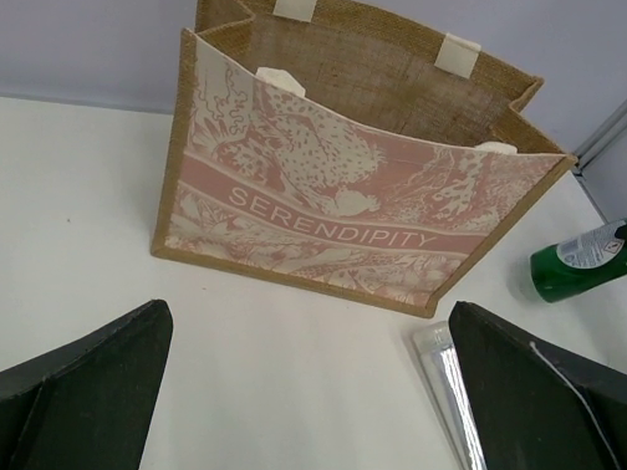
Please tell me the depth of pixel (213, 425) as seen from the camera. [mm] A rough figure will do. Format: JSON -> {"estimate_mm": 436}
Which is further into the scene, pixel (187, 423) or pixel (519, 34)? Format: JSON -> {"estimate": "pixel (519, 34)"}
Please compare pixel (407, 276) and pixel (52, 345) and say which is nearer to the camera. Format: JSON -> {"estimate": "pixel (52, 345)"}
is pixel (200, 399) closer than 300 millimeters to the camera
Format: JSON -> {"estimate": false}
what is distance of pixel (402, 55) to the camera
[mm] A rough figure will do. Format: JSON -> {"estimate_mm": 491}
